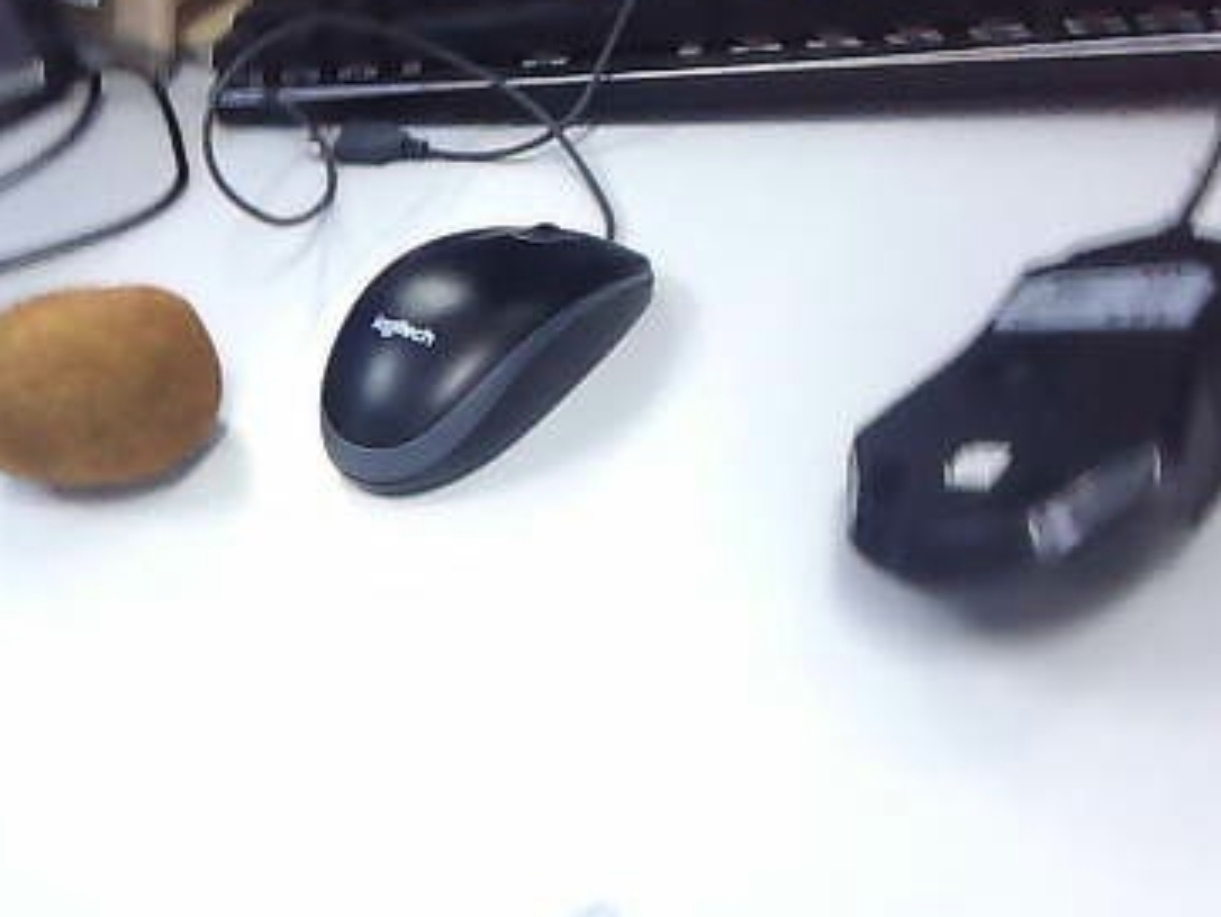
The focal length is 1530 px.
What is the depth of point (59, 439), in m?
0.40
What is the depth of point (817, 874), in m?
0.29
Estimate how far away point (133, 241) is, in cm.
52.8
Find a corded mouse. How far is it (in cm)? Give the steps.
Location: (473, 335)
Opposite edges: (394, 264), (542, 412)
Span in the image = sqrt((542 - 394)^2 + (412 - 264)^2) = 209 px
Real span: about 5.6 cm
Depth = focal length * real span / span in the image = 1530 * 5.6 / 209 = 41.0 cm
